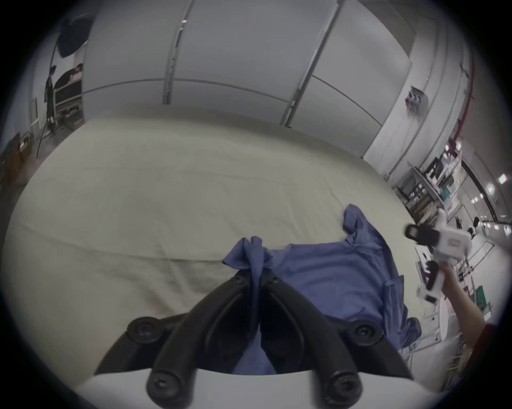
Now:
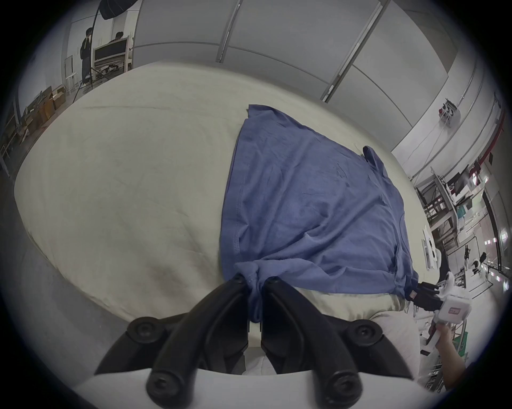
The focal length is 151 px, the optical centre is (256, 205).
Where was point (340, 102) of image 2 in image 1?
[303, 120]
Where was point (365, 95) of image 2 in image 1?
[329, 105]
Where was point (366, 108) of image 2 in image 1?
[332, 119]
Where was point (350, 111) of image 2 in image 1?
[316, 126]
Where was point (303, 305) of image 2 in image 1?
on the gripper
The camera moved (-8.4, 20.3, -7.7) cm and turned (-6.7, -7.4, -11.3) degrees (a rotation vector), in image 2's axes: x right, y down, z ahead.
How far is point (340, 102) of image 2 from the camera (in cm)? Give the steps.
Match in image 1: (303, 120)
Lens distortion: too large to triangulate
Depth ≈ 108.6 cm
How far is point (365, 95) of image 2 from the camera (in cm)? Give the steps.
Match in image 1: (329, 105)
Lens distortion: too large to triangulate
Depth ≈ 94.9 cm
